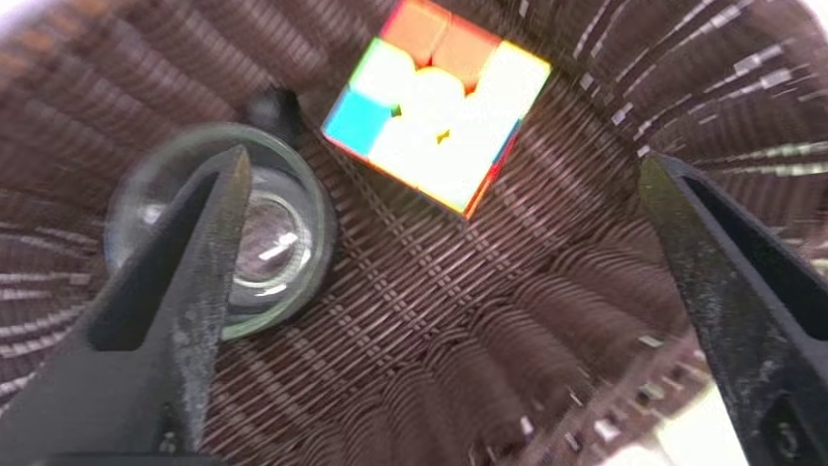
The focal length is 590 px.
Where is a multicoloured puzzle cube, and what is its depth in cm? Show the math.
Location: (436, 99)
Opposite edges: (362, 60), (512, 142)
Apparent span = √((512 - 362)² + (142 - 60)²) = 171 px
Real span ≈ 5.9 cm
Depth = focal length · real span / apparent span = 590 · 5.9 / 171 = 20.4 cm
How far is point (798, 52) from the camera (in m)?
0.157
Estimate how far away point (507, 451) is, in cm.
16.0
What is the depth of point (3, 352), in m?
0.220
